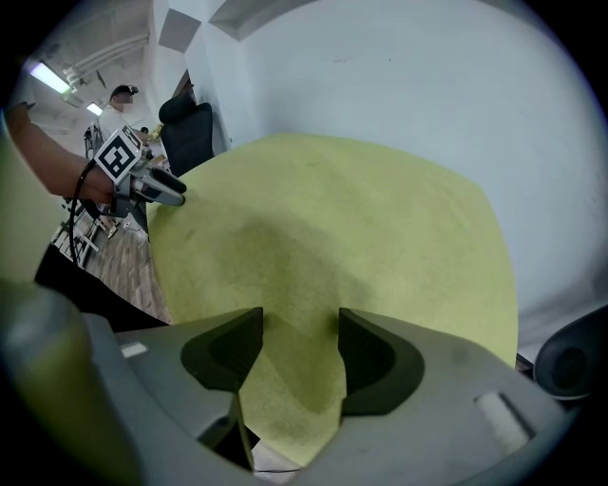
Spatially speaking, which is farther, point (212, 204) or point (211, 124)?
point (211, 124)

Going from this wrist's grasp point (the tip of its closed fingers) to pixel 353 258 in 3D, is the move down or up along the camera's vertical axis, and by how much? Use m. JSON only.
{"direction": "up", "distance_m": 0.035}

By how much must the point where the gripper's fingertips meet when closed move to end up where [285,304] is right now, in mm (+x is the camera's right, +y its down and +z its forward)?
(-9, 2, 11)

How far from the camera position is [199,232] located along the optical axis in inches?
7.31

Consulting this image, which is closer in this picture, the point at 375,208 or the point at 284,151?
the point at 375,208

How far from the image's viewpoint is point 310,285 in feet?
0.416

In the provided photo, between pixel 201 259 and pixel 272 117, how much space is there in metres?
0.850

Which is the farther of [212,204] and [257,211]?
[212,204]

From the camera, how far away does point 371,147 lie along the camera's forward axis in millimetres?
353

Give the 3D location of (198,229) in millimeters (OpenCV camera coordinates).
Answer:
(-160, -18, 189)

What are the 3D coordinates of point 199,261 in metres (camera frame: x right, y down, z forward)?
(-0.127, 0.025, 0.152)

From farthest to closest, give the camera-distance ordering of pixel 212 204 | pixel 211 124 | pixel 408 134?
pixel 211 124
pixel 408 134
pixel 212 204

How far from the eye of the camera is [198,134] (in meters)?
0.593

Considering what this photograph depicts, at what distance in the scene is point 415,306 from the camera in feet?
0.331

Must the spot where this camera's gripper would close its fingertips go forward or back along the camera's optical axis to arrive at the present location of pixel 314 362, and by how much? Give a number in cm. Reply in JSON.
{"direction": "back", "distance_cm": 2.0}

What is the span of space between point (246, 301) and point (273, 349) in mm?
49

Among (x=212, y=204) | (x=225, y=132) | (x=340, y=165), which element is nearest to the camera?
(x=212, y=204)

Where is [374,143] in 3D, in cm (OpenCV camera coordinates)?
(25.2, -34.3, 41.9)

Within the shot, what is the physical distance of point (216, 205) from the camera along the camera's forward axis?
0.223m

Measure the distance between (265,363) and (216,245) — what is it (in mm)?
143

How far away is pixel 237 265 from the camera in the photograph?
14.6 cm

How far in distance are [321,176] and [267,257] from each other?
0.184m

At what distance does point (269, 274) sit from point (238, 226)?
0.089 m

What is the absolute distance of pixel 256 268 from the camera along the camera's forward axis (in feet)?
0.469

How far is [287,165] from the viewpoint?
29.4 centimetres

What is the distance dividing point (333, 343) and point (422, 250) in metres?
0.135

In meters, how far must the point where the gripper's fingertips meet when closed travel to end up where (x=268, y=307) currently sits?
0.027
